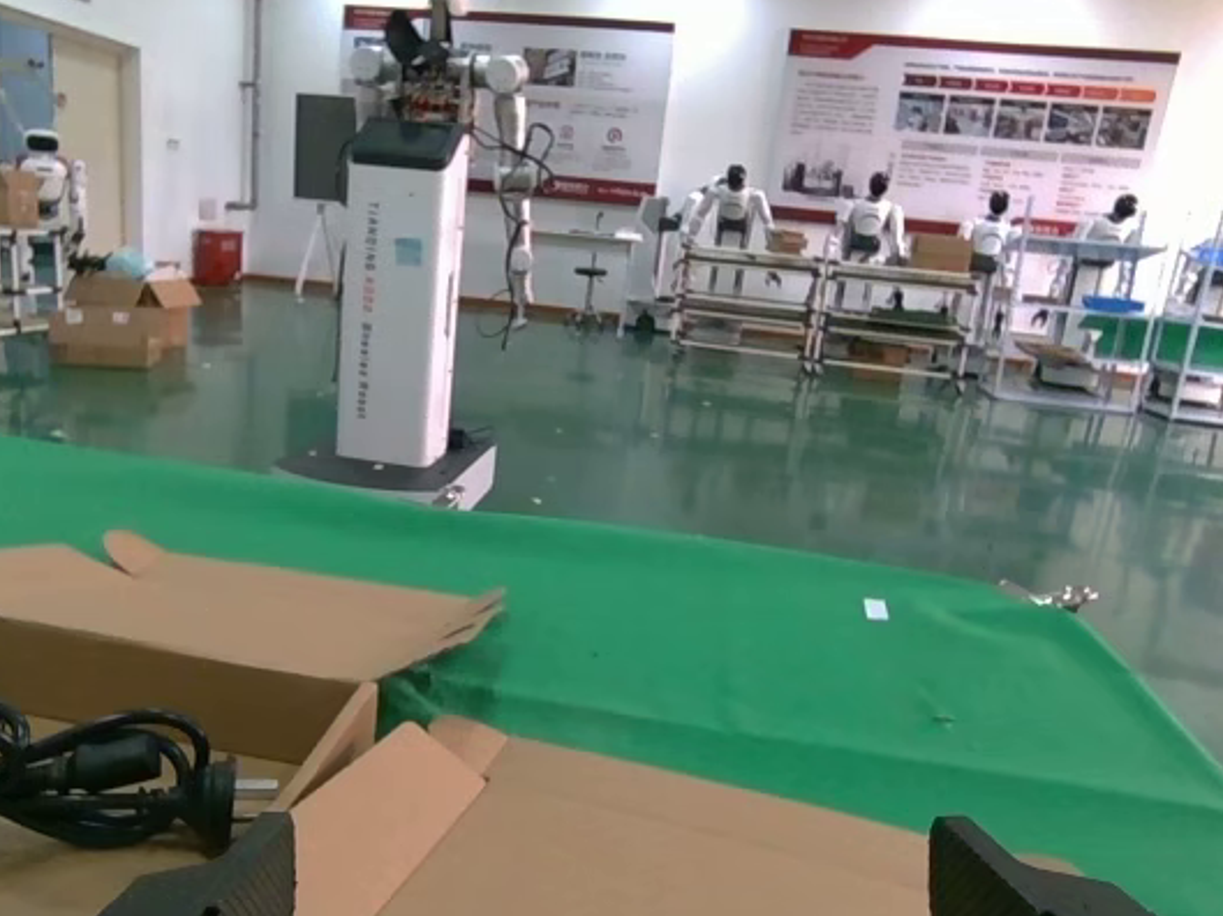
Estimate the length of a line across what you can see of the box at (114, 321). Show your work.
Actual size: about 70.8 cm
Edges: (52, 319), (188, 324)
Apparent size = sqrt((188 - 52)^2 + (324 - 319)^2) = 136 px
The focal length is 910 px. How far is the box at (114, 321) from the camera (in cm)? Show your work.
Depth = focal length * actual size / apparent size = 910 * 70.8 / 136 = 473.7 cm
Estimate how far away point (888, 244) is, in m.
5.831
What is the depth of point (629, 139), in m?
6.471
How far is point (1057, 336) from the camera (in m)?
5.695
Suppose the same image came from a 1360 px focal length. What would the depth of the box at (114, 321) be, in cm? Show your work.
Depth = focal length * actual size / apparent size = 1360 * 70.8 / 136 = 708.0 cm
